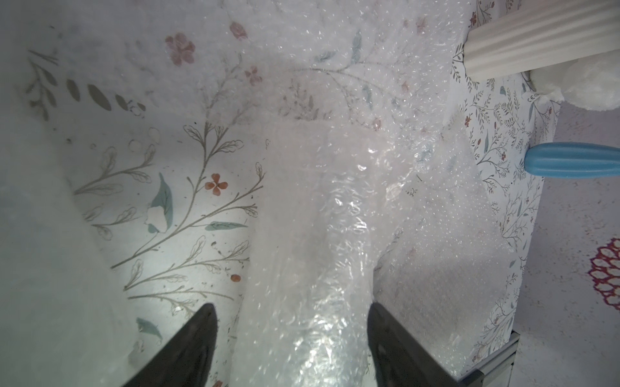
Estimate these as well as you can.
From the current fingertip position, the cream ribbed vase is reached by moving twenty-three centimetres right, twelve centimetres up and twenty-one centimetres forward.
